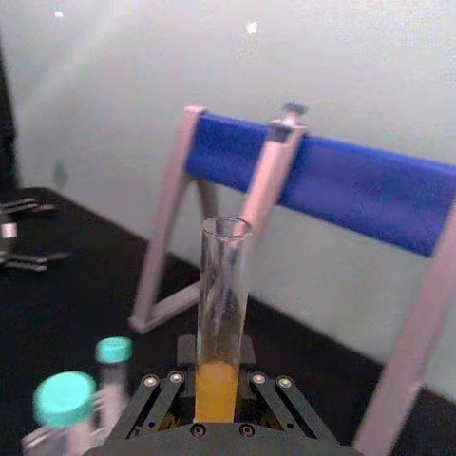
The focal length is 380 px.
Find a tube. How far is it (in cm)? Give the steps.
Pixel: (225, 334)
Endpoints: (198, 318), (243, 321)
Span in pixels = √((243 − 198)² + (321 − 318)²) = 45 px
Real span ≈ 1.5 cm
Depth = focal length × real span ÷ span in pixels = 380 × 1.5 ÷ 45 = 12.7 cm
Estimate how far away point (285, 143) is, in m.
0.315
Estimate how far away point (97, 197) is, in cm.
78.4
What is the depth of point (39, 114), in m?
0.846
